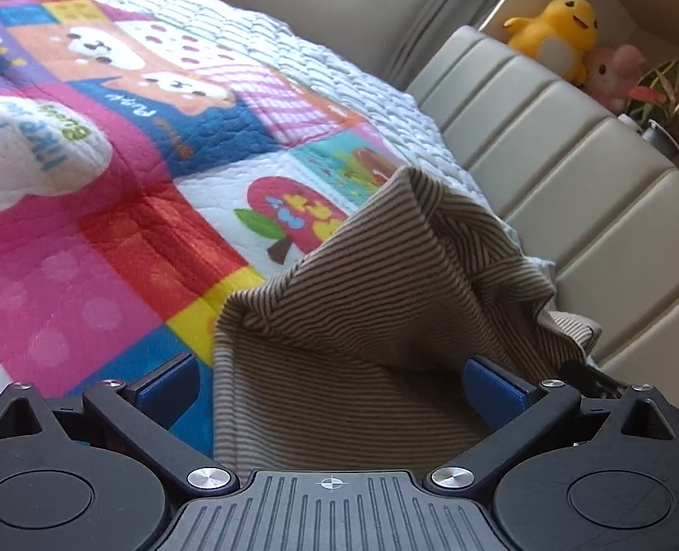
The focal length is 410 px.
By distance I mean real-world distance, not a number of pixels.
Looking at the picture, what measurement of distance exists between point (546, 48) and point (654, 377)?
1.061 metres

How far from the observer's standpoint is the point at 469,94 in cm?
101.1

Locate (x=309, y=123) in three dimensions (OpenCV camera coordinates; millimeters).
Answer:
(-45, -227, 588)

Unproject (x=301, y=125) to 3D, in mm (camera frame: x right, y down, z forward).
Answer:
(-54, -216, 565)

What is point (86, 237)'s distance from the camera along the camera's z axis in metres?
0.234

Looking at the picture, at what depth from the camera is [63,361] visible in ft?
0.575

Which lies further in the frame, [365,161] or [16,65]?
[365,161]

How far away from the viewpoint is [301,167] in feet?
1.563

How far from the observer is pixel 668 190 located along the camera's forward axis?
505mm

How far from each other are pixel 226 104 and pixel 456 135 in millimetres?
735

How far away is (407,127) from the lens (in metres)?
0.912

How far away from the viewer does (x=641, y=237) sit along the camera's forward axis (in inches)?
21.02

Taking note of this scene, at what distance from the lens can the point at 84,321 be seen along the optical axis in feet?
0.646

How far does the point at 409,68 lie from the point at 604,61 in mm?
1063

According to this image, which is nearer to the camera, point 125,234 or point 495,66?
point 125,234

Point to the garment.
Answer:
(384, 281)

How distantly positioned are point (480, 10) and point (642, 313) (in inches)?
72.56

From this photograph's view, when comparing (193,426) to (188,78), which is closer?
(193,426)
